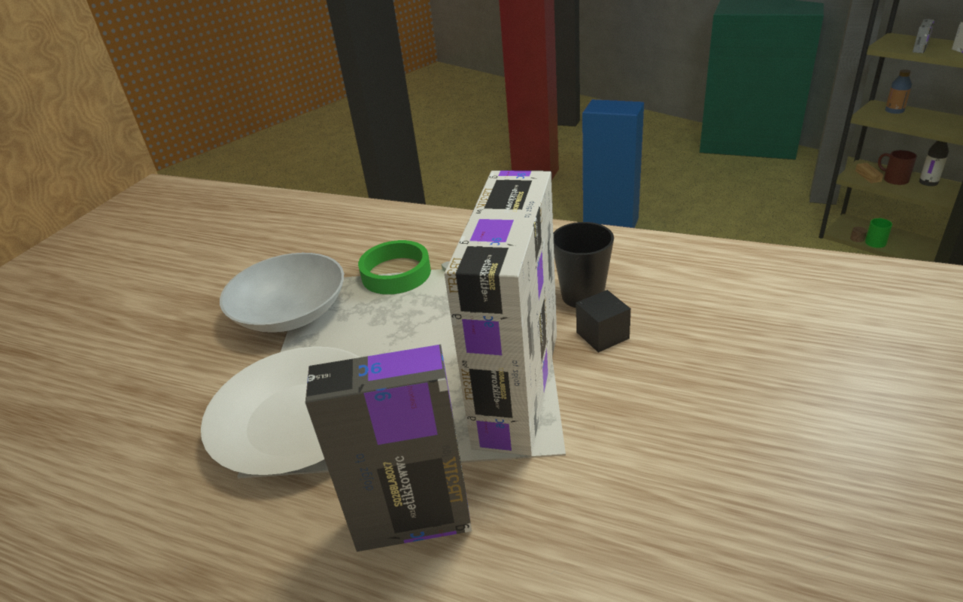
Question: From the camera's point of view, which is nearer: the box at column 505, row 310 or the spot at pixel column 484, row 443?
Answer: box at column 505, row 310

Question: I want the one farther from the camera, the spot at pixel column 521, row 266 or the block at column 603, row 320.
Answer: block at column 603, row 320

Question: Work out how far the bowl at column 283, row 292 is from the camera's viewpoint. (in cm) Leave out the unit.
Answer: 87.5

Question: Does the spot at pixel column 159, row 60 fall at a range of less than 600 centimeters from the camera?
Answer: Yes

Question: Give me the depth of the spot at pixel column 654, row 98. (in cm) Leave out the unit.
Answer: 349.2

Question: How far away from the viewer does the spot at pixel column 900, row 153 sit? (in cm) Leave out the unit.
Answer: 226.1

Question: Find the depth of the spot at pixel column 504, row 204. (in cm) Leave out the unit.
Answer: 59.9

